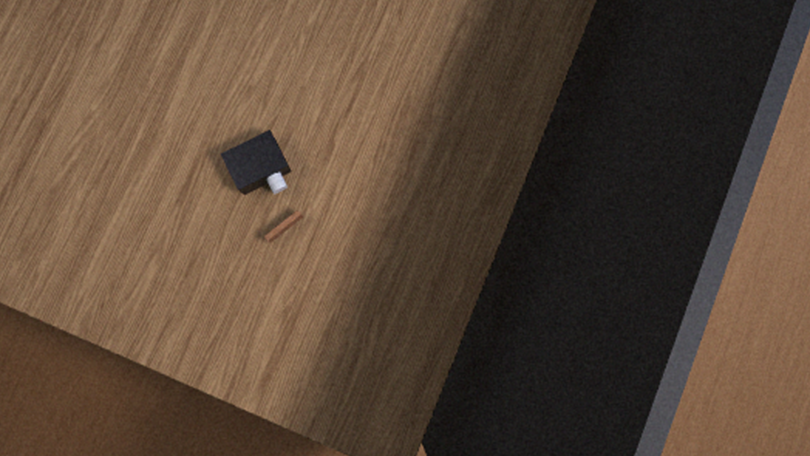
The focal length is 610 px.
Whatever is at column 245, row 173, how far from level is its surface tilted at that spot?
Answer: about 1°
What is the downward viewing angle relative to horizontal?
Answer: about 83°
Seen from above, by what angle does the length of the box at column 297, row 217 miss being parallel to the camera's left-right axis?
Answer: about 39°
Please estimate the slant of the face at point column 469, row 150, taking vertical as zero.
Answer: about 90°
